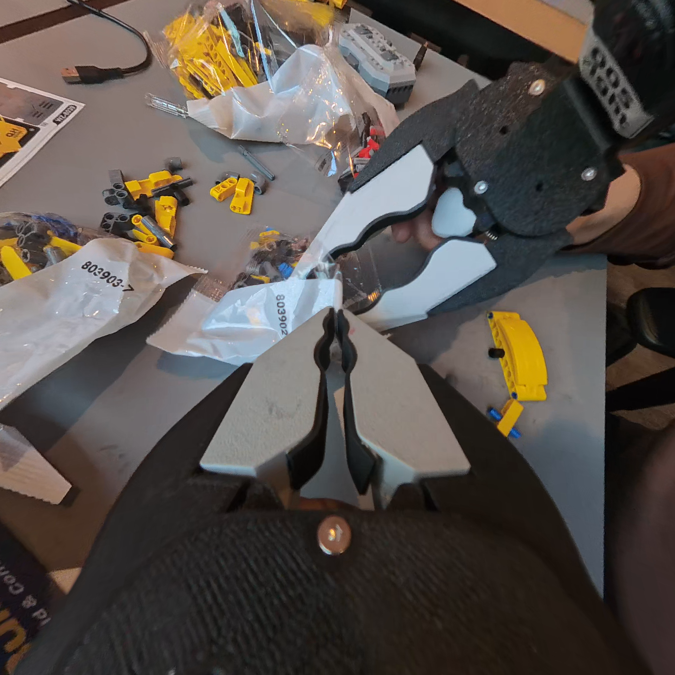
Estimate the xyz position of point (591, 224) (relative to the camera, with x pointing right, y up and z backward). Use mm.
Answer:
(203, 91, -226)

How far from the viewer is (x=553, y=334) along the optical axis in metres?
0.238

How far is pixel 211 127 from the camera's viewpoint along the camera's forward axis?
231 millimetres

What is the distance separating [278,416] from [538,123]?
16.3 centimetres

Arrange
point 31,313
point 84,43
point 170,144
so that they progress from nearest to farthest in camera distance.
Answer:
point 31,313
point 170,144
point 84,43

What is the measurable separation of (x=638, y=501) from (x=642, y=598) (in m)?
0.064

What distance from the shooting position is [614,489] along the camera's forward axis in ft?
0.821

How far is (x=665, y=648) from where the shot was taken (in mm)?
189

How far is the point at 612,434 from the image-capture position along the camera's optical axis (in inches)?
12.14

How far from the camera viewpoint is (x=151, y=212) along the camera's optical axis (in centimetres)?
20.1

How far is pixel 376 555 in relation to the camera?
4.7 centimetres

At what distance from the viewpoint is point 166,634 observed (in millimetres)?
40

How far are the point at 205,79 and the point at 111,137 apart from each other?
0.296ft

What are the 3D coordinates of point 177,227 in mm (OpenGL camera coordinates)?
(-117, 80, -206)

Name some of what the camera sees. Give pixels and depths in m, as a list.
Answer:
- larger bag (73, 292): 0.136 m
- yellow curved panel (518, 354): 0.205 m
- grey table (563, 450): 0.197 m
- grey module (376, 62): 0.292 m

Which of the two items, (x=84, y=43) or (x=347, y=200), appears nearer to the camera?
(x=347, y=200)

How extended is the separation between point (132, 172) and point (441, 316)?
0.263 m

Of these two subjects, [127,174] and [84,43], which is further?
[84,43]
